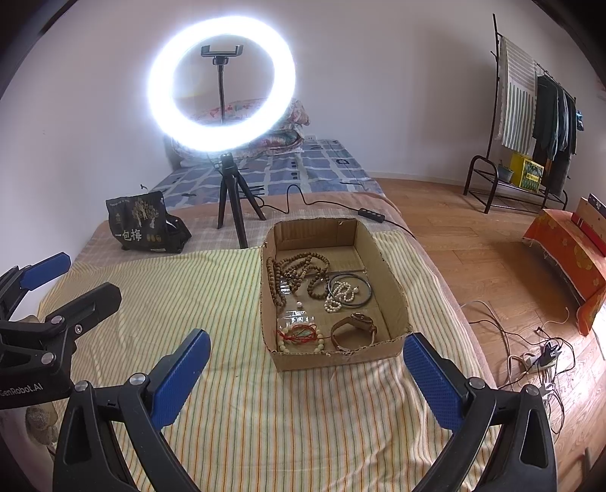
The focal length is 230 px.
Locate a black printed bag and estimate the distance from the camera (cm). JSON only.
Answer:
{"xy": [144, 223], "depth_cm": 44.3}

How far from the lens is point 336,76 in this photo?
121.9 cm

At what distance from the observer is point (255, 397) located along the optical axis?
0.24 metres

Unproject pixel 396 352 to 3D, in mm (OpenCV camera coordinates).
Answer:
(112, 109, 257)

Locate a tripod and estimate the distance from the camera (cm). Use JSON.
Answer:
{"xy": [235, 204], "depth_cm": 44.9}

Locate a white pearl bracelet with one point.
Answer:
(338, 297)

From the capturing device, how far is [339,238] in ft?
1.46

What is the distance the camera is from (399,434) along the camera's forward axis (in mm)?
195

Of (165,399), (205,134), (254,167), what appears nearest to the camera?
(165,399)

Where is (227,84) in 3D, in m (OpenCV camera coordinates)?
(-0.519, -1.201, 1.158)

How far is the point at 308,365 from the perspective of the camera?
0.25m

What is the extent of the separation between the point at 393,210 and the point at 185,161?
111.0 centimetres

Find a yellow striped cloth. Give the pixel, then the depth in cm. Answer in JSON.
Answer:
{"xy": [197, 302], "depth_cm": 36.0}

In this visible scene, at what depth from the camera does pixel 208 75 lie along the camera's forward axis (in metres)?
1.09

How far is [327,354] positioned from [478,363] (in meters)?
0.24

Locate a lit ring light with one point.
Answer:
(222,83)

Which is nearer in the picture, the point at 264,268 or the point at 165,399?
the point at 165,399

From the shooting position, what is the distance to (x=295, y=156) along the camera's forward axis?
1.09 metres

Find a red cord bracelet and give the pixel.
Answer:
(299, 334)

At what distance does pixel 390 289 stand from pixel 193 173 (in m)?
1.08

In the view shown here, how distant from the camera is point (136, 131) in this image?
28.37 inches

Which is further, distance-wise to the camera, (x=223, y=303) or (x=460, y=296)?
(x=460, y=296)

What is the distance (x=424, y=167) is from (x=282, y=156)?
4.158ft
